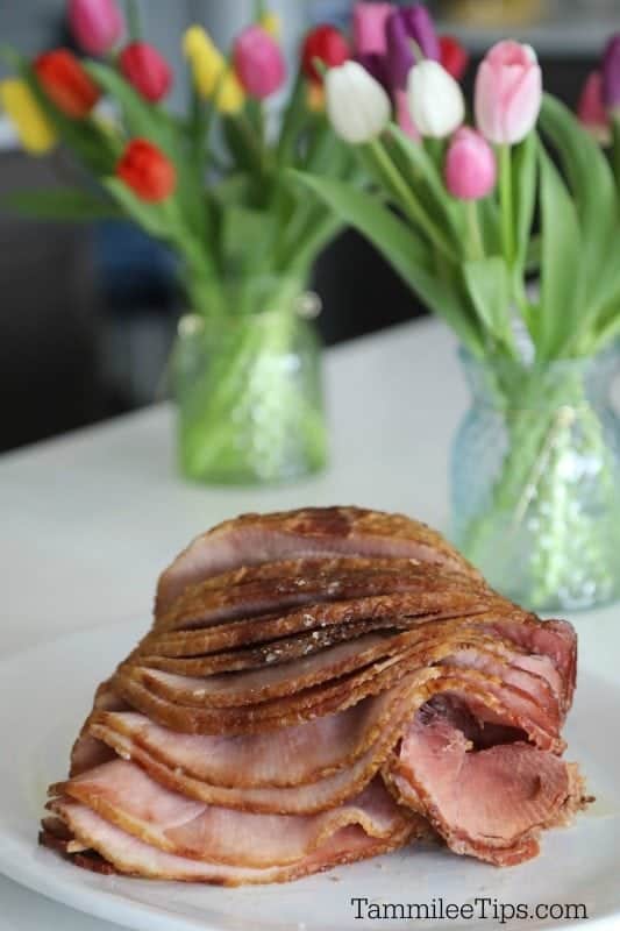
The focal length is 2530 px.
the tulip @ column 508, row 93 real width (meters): 0.04
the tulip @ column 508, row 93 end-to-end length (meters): 0.06
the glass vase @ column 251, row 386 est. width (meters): 0.11
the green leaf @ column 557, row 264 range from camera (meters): 1.51
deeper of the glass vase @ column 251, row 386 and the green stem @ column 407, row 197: glass vase
